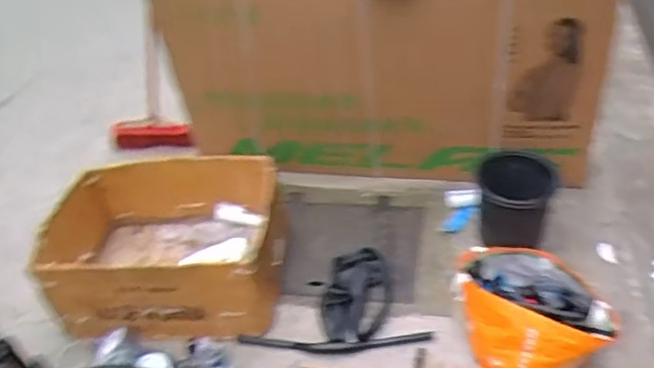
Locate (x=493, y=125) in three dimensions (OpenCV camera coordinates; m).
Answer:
(0.508, -0.178, 1.840)

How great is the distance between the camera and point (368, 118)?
2021 millimetres

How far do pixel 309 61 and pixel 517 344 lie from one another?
1031 millimetres

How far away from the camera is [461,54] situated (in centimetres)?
179.7

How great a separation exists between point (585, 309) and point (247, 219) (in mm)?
1010

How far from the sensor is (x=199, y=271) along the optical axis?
1.56 metres

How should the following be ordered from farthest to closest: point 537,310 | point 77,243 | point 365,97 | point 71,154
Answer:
1. point 71,154
2. point 365,97
3. point 77,243
4. point 537,310

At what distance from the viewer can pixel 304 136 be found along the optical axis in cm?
216.1

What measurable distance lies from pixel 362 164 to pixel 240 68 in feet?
1.71

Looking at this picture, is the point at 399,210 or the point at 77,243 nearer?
the point at 77,243

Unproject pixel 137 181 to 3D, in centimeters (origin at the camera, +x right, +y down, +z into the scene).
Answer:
(-57.9, -0.6, 184.9)

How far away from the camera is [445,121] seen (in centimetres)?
198.7

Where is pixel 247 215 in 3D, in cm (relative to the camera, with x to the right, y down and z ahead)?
(-25.4, 10.1, 191.5)

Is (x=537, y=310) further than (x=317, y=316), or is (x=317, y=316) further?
(x=317, y=316)

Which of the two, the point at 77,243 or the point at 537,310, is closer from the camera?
the point at 537,310

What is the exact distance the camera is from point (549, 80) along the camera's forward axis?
1724 millimetres

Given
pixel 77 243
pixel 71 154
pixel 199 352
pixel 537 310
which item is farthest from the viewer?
pixel 71 154

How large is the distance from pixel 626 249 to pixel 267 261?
104.2 cm

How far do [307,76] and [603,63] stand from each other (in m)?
0.88

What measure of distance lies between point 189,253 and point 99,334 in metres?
0.34

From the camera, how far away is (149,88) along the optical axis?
7.014 ft

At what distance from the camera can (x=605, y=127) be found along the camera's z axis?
2103 millimetres

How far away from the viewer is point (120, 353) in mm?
1565
